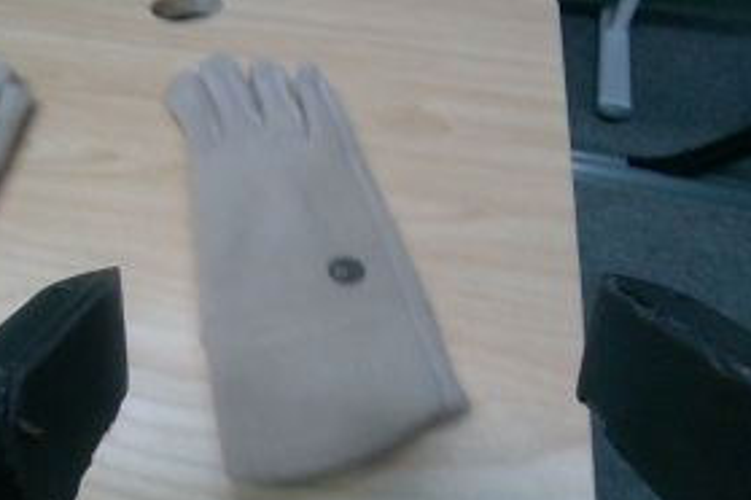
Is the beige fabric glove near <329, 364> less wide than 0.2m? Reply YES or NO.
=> YES
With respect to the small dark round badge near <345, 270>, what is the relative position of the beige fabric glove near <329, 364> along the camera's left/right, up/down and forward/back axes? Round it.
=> Left 0.01m / down 0.03m / back 0.03m
